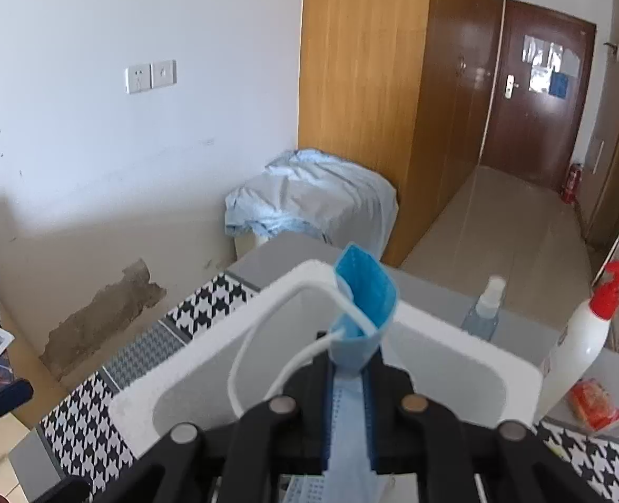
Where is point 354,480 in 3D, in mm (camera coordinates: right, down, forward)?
(17, 102, 117)

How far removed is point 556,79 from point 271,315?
12.243ft

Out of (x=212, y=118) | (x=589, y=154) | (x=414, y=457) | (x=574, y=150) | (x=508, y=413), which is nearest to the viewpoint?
(x=414, y=457)

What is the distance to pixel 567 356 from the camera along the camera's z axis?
0.686ft

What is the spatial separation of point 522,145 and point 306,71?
279.0 centimetres

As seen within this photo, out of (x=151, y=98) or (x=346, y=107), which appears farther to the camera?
(x=346, y=107)

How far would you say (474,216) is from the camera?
7.337ft

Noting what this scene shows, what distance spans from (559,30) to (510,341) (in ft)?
11.93

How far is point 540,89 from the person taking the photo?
241.4 cm

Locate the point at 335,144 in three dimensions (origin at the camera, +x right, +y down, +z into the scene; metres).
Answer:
(0.113, -0.500, 1.450)

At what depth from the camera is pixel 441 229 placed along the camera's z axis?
6.715 feet

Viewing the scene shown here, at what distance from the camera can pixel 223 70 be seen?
3.424 ft

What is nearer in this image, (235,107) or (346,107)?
(235,107)

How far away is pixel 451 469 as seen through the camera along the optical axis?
0.164ft

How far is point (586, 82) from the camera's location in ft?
6.64

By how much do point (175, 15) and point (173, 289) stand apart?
1.03 meters

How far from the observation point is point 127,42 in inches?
27.85

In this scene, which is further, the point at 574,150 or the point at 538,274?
the point at 574,150

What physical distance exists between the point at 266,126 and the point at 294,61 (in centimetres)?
34.3

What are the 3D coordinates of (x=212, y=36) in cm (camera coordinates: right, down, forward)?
(-36.9, -76.4, 93.0)

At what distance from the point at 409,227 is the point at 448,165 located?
681 millimetres

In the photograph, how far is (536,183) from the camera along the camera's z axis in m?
2.92

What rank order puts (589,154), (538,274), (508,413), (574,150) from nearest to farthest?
1. (508,413)
2. (538,274)
3. (589,154)
4. (574,150)
